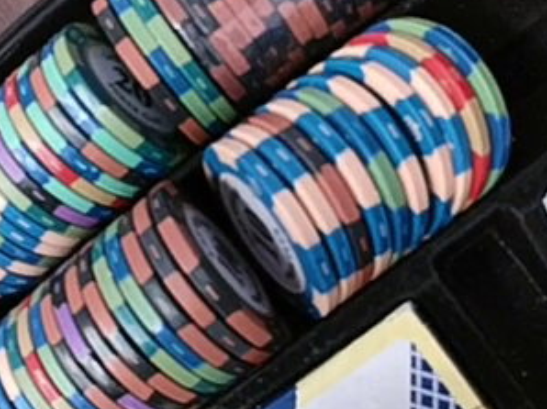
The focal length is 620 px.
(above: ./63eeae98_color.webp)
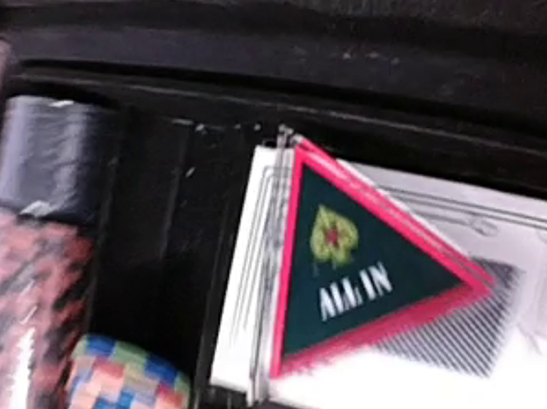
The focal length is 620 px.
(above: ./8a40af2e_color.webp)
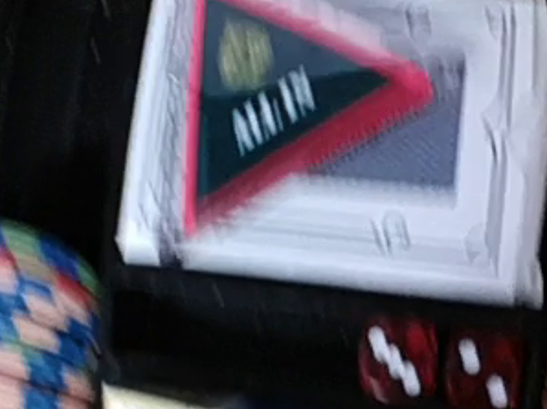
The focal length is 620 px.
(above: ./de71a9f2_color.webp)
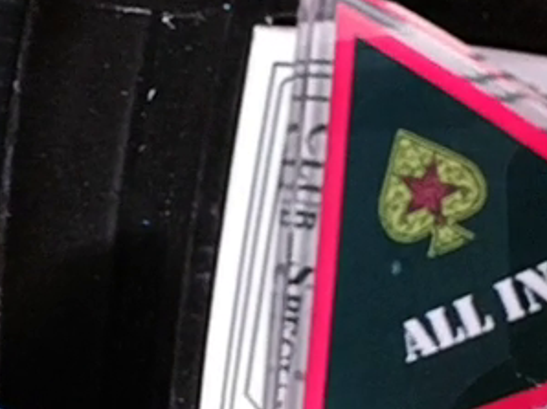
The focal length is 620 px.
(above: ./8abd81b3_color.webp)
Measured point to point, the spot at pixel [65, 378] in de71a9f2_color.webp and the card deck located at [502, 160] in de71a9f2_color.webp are 0.11 m apart.
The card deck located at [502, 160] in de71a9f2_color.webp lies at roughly 0.11 m from the camera.
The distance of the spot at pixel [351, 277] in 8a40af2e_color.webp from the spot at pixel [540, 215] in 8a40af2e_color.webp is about 0.05 m.
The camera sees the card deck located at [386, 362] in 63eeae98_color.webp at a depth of 0.11 m.
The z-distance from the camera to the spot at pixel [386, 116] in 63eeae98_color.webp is 0.10 m.
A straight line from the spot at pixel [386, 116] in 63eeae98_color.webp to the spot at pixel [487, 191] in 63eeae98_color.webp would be 0.03 m long.
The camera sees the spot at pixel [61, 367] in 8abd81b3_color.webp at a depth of 0.12 m.
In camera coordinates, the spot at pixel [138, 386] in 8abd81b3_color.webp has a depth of 0.12 m.
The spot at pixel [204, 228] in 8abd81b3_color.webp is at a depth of 0.09 m.
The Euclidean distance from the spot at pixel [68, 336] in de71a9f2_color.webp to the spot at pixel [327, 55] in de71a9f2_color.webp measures 0.09 m.
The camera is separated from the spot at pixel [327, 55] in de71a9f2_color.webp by 0.12 m.
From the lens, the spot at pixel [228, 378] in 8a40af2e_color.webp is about 0.17 m away.
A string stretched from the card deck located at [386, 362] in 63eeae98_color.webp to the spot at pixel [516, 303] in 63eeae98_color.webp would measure 0.04 m.
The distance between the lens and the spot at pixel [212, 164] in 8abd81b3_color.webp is 0.09 m.
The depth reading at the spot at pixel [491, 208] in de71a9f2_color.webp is 0.11 m.
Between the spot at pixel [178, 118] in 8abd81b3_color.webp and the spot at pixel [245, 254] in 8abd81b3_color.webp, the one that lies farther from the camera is the spot at pixel [178, 118] in 8abd81b3_color.webp.
